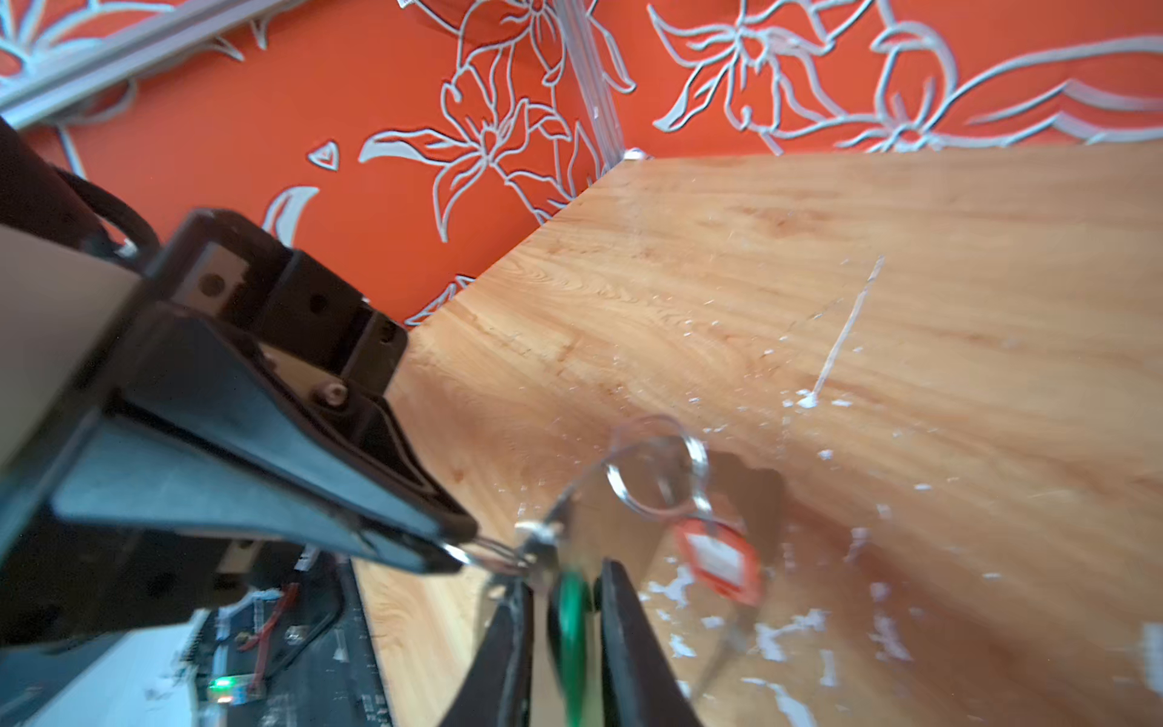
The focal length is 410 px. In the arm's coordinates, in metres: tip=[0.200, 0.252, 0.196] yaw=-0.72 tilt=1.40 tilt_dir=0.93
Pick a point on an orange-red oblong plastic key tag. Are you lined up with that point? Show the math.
Orange-red oblong plastic key tag: pixel (722, 561)
Where the gripper would land if lowered straight down: below the picture
Error right in the picture ≈ 0.024 m
Error up in the picture ≈ 0.085 m
Picture right, in the arm's axes = (cos(yaw), sin(yaw)) = (cos(-0.72), sin(-0.72)) = (0.752, -0.659)
Picture up, in the arm's axes = (-sin(yaw), cos(yaw)) = (0.659, 0.752)
Move = error right · picture right + error up · picture up = 0.024 · (0.752, -0.659) + 0.085 · (0.659, 0.752) = (0.074, 0.048) m
Target = tip + move = (0.200, 0.252) + (0.074, 0.048) = (0.274, 0.300) m
Length of the move = √(0.074² + 0.048²) = 0.088 m
Lined up (within 0.02 m)? 0.088 ≥ 0.02, so no
